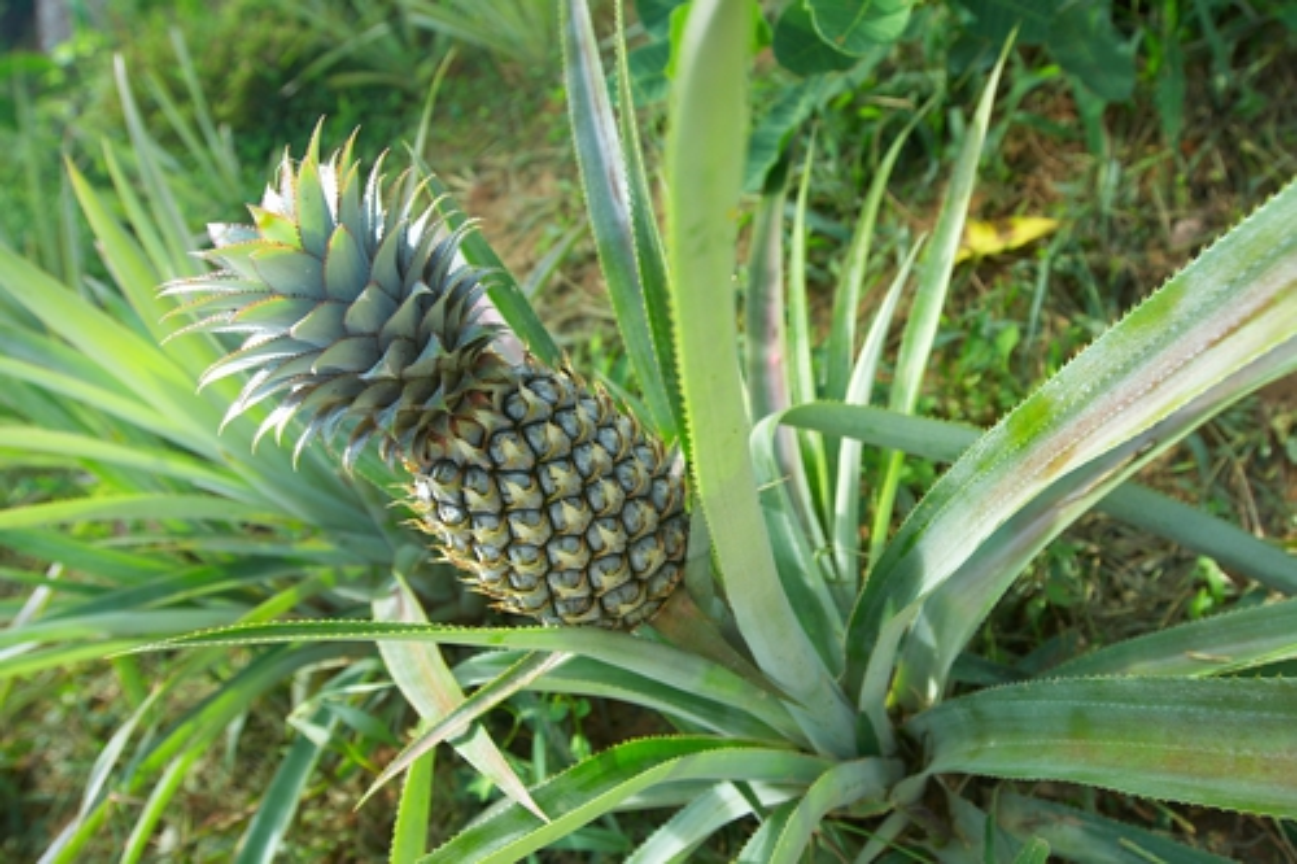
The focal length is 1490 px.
[request] Estimate depth: the unripe green pineapple at 439,398. Tell me briefly.
[reply] It's roughly 0.650 meters from the lens.
[request] which of the pineapple crown and point 1293,247 does the camera see from farther away
Tell me briefly.
[reply] The pineapple crown lies farther out.
[request] How far away from the viewer does point 1080,543 sit? Tell me briefly.
[reply] About 0.923 meters from the camera.
[request] How far away does point 556,486 sit from the point where this was shot? Tell me briefly.
[reply] Looks like 0.665 meters.
[request] From the camera, how far is point 418,416? Tell me briefly.
[reply] About 0.668 meters.
[request] Could you tell me how far apart the unripe green pineapple at 439,398 and the pineapple crown at 343,304 really are? Tell me briefly.
[reply] I'd say 0.059 meters.
